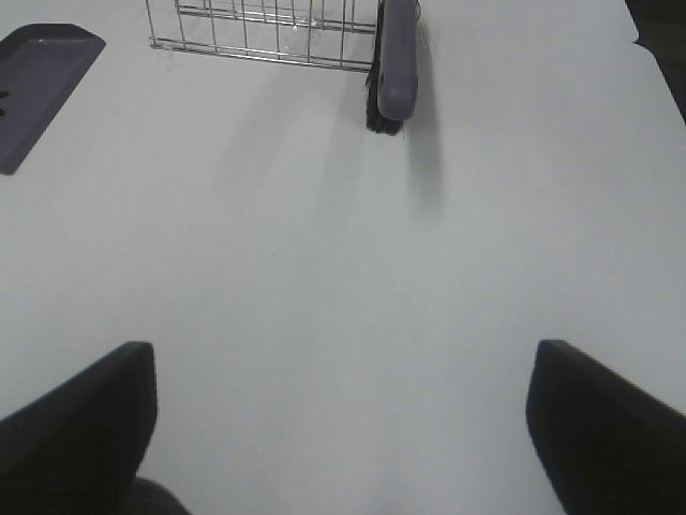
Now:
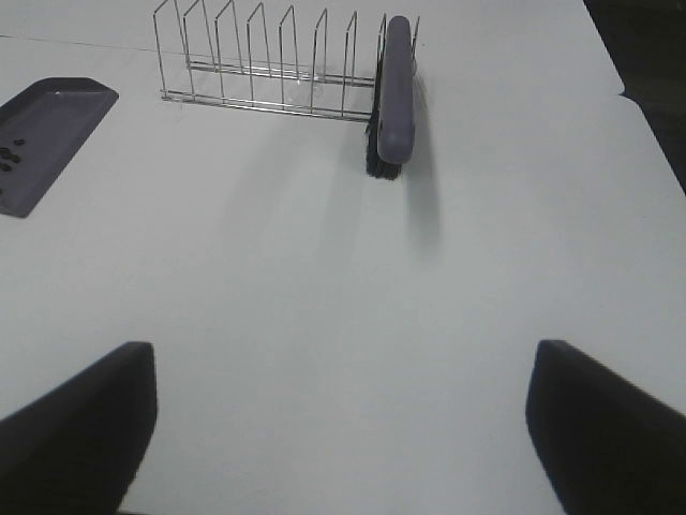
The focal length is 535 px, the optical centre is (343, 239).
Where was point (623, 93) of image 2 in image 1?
[637, 41]
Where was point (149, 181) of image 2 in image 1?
[139, 137]
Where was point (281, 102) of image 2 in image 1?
[276, 50]
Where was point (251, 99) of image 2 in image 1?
[245, 47]
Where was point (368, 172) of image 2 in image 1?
[368, 126]
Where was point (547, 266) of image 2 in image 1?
[552, 227]
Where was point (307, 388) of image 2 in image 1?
[304, 354]
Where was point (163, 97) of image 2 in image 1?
[152, 44]
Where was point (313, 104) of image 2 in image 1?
[310, 52]
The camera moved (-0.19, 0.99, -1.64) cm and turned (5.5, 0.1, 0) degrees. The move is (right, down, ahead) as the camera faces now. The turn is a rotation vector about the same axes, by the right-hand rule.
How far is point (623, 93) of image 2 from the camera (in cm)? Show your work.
Match in image 1: (637, 41)
Lens distortion: small
Without the rotation = (637, 41) rotated by (-5.5, -0.1, 0) degrees = (627, 98)
Parallax in y = 98 - 93 = 5 px, too small to triangulate
Depth by eye ~ 71.0 cm
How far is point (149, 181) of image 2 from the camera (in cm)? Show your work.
Match in image 1: (139, 137)
Lens distortion: small
Without the rotation = (139, 137) rotated by (-5.5, -0.1, 0) degrees = (141, 189)
Parallax in x = 141 - 149 = -8 px, too small to triangulate
Depth by eye ~ 54.5 cm
